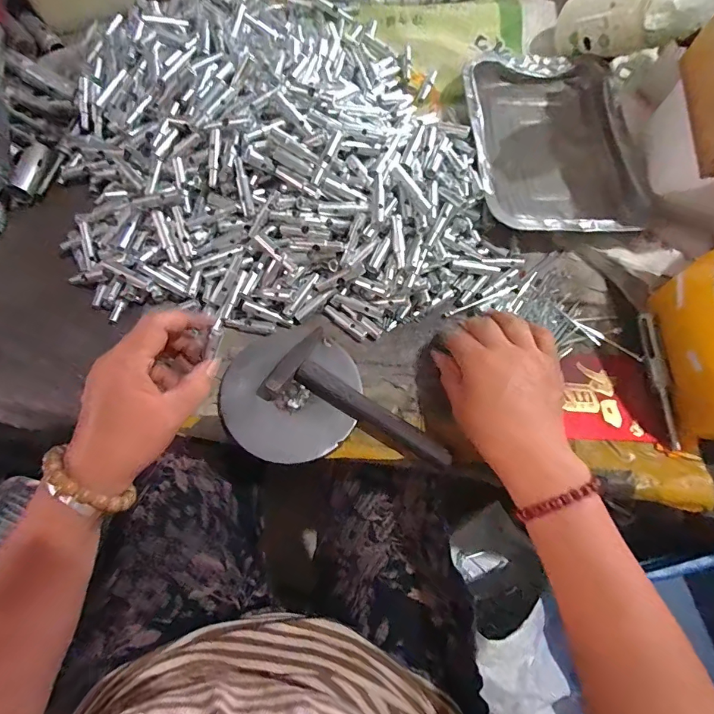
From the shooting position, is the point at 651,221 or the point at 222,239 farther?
the point at 651,221

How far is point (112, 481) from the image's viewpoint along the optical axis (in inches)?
11.75

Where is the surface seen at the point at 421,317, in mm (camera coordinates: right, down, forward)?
(65, -40, 443)

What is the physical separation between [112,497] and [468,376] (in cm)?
28.6

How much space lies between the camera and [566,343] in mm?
432

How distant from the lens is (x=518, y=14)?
609 millimetres

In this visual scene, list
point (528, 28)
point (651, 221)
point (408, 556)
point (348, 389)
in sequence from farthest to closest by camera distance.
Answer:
point (528, 28) > point (651, 221) > point (408, 556) > point (348, 389)

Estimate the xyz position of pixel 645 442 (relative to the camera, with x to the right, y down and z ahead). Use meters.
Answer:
(0.267, 0.080, 0.399)

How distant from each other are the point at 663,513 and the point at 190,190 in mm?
988

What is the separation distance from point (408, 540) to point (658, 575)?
0.459m

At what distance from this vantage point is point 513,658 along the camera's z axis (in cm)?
62.1

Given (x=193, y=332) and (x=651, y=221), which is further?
(x=651, y=221)

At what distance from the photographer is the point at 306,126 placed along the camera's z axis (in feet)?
1.373

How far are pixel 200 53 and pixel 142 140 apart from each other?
0.111 metres

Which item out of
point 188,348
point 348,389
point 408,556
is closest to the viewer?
point 188,348

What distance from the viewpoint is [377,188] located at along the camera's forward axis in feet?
1.356

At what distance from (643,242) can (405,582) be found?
45.4 cm

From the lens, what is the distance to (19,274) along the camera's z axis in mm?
450

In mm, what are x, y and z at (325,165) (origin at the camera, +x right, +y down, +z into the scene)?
(-29, -174, 403)

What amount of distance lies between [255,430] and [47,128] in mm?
451

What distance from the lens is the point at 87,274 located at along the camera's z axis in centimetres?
42.4

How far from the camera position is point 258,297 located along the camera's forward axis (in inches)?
16.92
